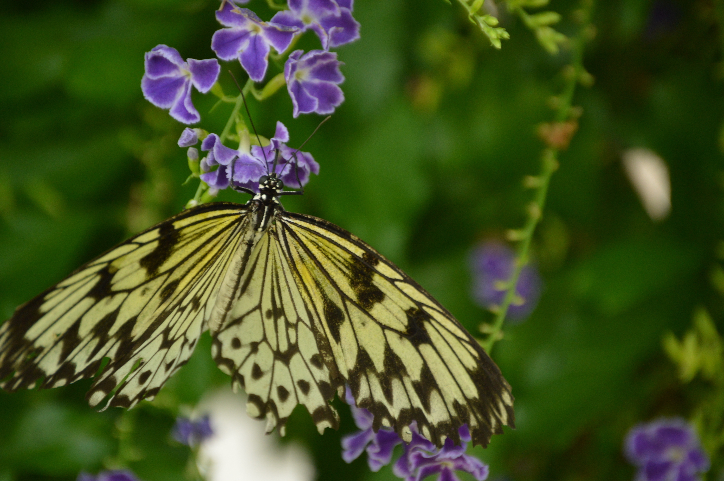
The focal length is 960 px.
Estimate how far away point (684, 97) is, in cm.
30.1
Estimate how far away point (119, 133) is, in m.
0.301
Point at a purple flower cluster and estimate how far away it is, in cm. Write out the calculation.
Location: (250, 162)
Endpoints: (178, 143), (319, 166)
Size in the image = √((319 - 178)² + (166 - 143)²) = 143 px
True size ≈ 3.0 cm
Distance from the camera = focal length · true size / size in the image = 960 · 3.0 / 143 = 20.1 cm
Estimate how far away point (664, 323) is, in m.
0.302
